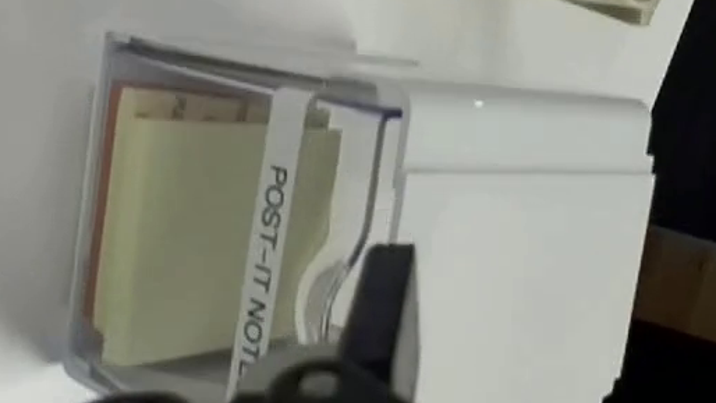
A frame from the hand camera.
Input: Which of these two is further from the camera: the spot at <665, 103>, the spot at <534, 272>? Reply in plain English.
Output: The spot at <665, 103> is more distant.
Input: Is the distance from the camera to the spot at <48, 91> greater than the distance to the spot at <424, 333>?
Output: yes
Input: Where along the depth axis is the spot at <403, 279>, counting from the camera? Reply in plain English.
Output: Depth: 14.4 centimeters.
